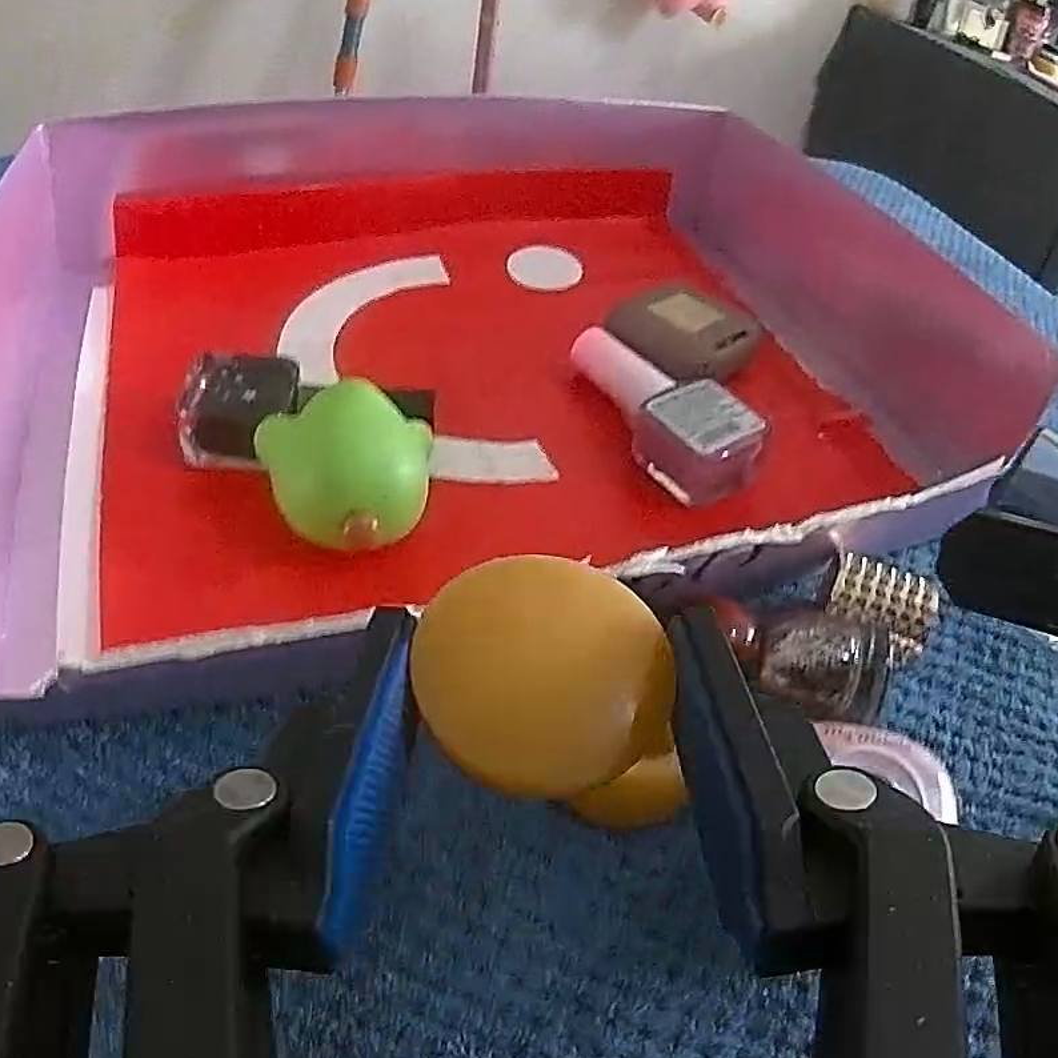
Edge to edge, how wide is the brown case?

About 2.0 inches.

Need the closer of the pink nail polish bottle @ 680,419 and the glittery bottle @ 828,645 to the camera.

The glittery bottle.

At what distance from the camera does the brown case appear?

About 11.4 inches.

Of the two, the yellow toy @ 538,692 and the green toy @ 348,480, which is closest to the camera?

The yellow toy.

How far is the dark bottle @ 232,404 from me, looking through this camera?

About 8.9 inches.

